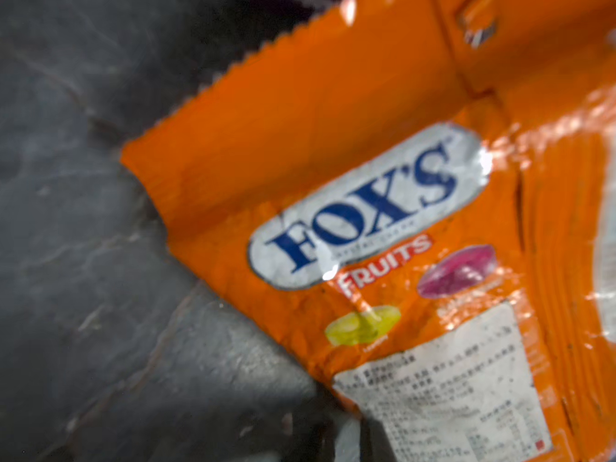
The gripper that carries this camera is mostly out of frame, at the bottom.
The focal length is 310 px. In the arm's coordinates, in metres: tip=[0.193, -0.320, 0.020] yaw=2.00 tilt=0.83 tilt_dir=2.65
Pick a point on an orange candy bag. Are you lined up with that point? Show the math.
Orange candy bag: pixel (406, 188)
Spot straight below the gripper: (329, 434)
Offset right in the image ≈ -0.018 m, ignoring height (the point only appears right of the landing spot because of the viewpoint)
Offset up in the image ≈ 0.063 m
Image right, in the arm's axes = (cos(yaw), sin(yaw)) = (cos(2.00), sin(2.00)) = (-0.416, 0.909)
Image up, in the arm's axes = (-sin(yaw), cos(yaw)) = (-0.909, -0.416)
Move = offset right × image right + offset up × image up = -0.018 × (-0.416, 0.909) + 0.063 × (-0.909, -0.416) = (-0.050, -0.043) m
New position = tip + move = (0.193, -0.320) + (-0.050, -0.043) = (0.143, -0.363) m
Distance to move = √((-0.050)² + (-0.043)²) = 0.066 m
Lined up (within 0.02 m)? 0.066 ≥ 0.02, so no
